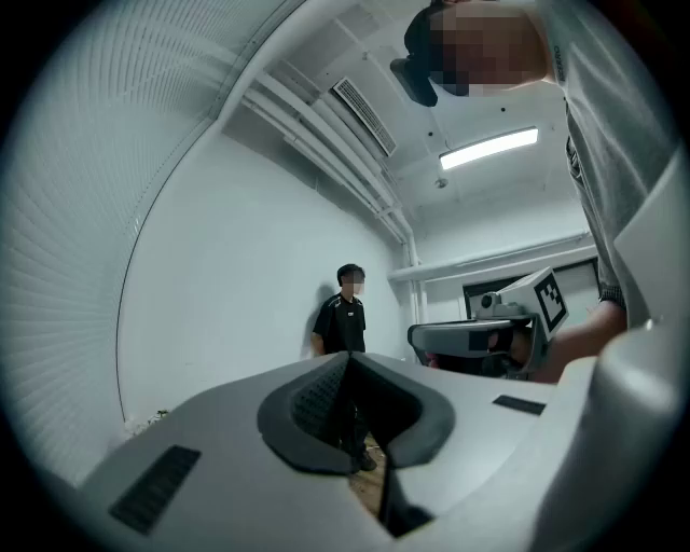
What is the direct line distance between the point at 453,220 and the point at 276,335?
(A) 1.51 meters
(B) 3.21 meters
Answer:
(B)
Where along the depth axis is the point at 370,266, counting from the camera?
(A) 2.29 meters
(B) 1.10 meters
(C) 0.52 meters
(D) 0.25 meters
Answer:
(A)
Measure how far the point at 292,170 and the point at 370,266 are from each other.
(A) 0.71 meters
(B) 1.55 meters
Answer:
(B)
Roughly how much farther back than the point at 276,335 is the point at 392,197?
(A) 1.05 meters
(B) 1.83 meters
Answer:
(A)
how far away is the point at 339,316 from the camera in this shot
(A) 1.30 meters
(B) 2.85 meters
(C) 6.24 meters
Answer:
(A)
